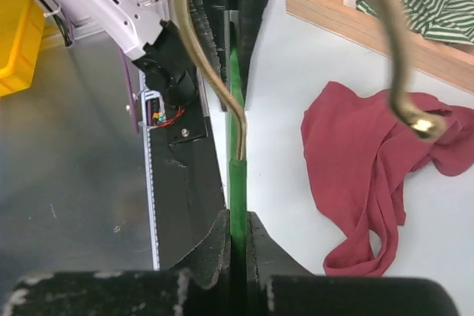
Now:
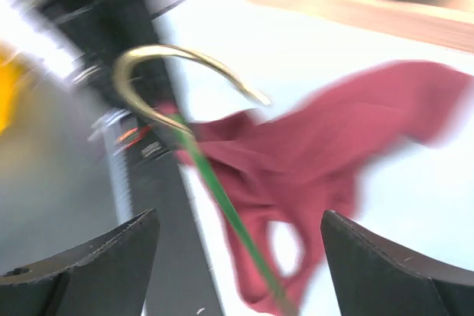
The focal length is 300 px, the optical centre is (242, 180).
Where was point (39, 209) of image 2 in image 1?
[62, 167]
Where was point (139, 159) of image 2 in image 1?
[175, 138]
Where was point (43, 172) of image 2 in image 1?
[71, 131]
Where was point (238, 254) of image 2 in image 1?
hidden
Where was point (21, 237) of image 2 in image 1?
[39, 191]
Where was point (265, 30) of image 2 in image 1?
[316, 42]
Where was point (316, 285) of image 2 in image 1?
hidden
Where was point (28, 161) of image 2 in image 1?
[55, 118]
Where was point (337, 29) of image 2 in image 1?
[383, 57]
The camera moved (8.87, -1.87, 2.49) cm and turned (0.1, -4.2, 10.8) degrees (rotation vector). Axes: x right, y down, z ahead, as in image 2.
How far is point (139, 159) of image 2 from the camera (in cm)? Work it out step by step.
Same point in image 1: (175, 138)
Lens distortion: small
Corrected for the turn = (175, 138) rotated by (-0.1, 4.2, -10.8) degrees = (191, 150)
Disparity in x = 191 - 139 = 52 px
Pixels from centre = 191 - 242 = -51 px
Depth = (focal length * move right - pixels from centre * move ahead) / disparity = (300 * 8.87 - (-51) * 2.49) / 52 = (2661 - (-126.99)) / 52 = 2787.99 / 52 = 53.6 cm
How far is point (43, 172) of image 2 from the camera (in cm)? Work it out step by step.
Same point in image 1: (71, 131)
Lens distortion: small
Corrected for the turn = (71, 131) rotated by (-0.1, 4.2, -10.8) degrees = (93, 163)
Disparity in x = 93 - 43 = 50 px
Pixels from centre = 93 - 242 = -149 px
Depth = (focal length * move right - pixels from centre * move ahead) / disparity = (300 * 8.87 - (-149) * 2.49) / 50 = (2661 - (-371.01)) / 50 = 3032.01 / 50 = 60.6 cm
